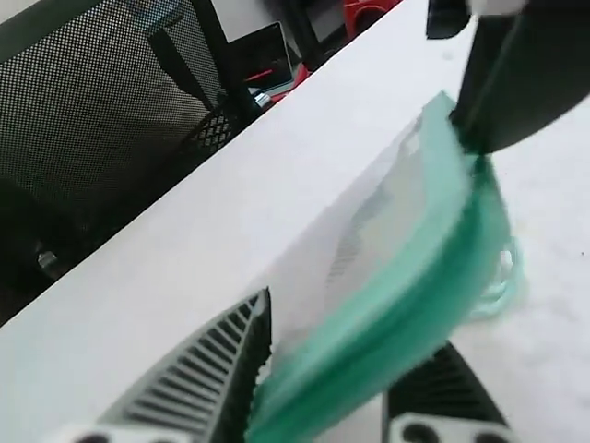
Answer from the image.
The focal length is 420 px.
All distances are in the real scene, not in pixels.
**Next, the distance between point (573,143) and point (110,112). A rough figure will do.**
62 cm

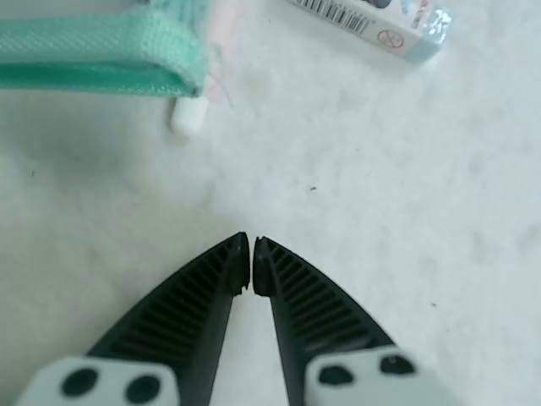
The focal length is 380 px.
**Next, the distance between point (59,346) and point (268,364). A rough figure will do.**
8 cm

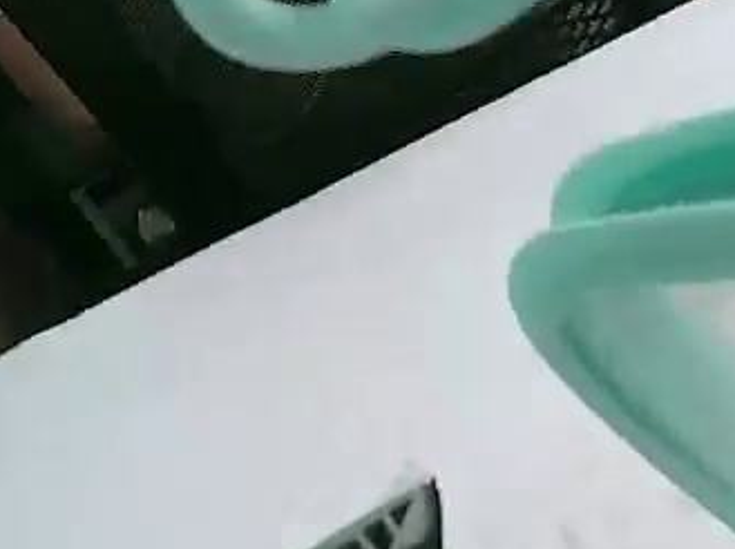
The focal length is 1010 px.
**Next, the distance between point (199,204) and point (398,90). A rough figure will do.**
18 cm

